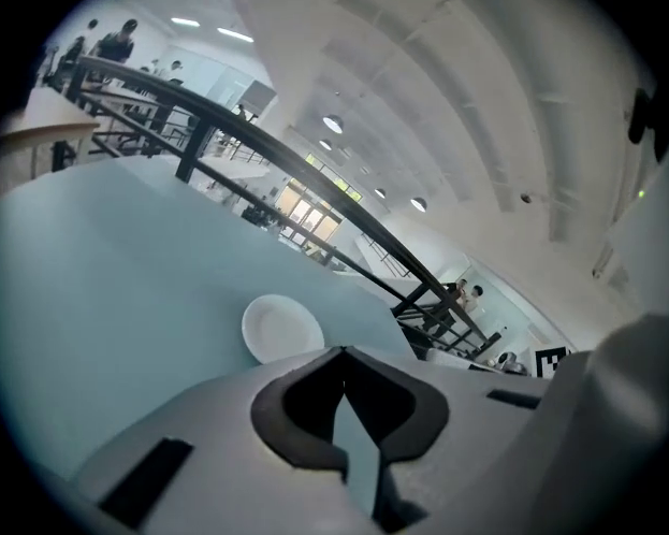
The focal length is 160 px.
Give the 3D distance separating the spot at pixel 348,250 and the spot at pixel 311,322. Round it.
8.14 m
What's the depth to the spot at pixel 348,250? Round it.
8.38 m
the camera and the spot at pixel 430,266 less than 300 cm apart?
nope
